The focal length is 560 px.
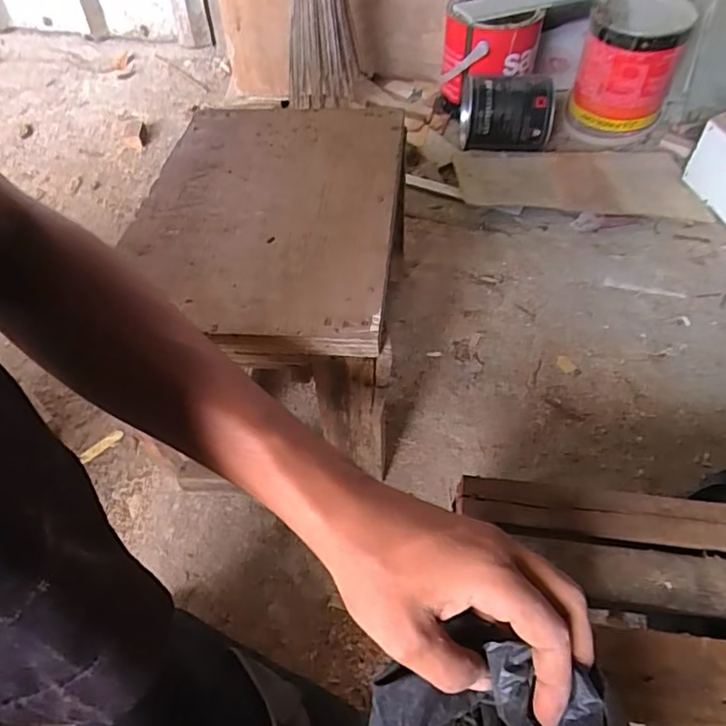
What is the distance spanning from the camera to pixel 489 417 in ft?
1.950

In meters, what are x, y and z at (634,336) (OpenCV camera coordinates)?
(0.323, -0.032, 0.660)

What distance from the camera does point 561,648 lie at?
253mm

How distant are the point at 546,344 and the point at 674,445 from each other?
17.0 centimetres

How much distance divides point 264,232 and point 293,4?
23.87 inches

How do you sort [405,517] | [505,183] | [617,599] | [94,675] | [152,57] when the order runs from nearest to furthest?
[94,675]
[405,517]
[617,599]
[505,183]
[152,57]

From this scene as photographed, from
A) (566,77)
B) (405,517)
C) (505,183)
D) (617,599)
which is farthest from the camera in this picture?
(566,77)

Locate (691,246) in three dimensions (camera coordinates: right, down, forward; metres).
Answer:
(0.443, -0.158, 0.751)

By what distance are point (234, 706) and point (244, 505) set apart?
0.595 ft

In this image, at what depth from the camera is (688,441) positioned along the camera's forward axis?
572mm

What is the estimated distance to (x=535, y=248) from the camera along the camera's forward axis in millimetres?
756

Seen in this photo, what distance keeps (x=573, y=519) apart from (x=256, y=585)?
28.2cm

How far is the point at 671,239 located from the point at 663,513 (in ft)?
1.757

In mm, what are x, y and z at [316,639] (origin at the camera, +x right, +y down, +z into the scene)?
(-38, 229, 461)

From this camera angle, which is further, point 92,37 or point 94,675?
point 92,37

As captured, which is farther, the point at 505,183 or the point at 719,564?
the point at 505,183

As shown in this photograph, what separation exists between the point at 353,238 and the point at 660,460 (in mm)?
383

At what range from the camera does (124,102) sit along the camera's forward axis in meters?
1.099

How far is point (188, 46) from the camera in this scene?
1.237 meters

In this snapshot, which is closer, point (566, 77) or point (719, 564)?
point (719, 564)

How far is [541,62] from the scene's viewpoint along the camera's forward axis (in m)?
1.055

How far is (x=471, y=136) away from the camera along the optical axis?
858mm

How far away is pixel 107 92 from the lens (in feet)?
3.726
